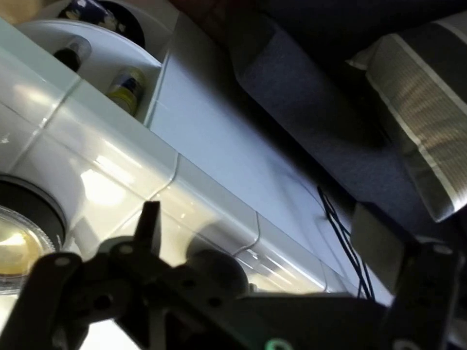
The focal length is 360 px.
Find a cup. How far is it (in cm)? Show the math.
Position in the image: (222, 270)
Edge pixels: (195, 251), (248, 287)
Span in pixels = sqrt((248 - 195)^2 + (287 - 251)^2) = 64 px
True span: about 8.8 cm
Distance = focal length * true span / span in pixels = 360 * 8.8 / 64 = 49.5 cm
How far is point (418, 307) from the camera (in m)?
0.08
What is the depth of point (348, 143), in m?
0.74
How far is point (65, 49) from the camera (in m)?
0.61
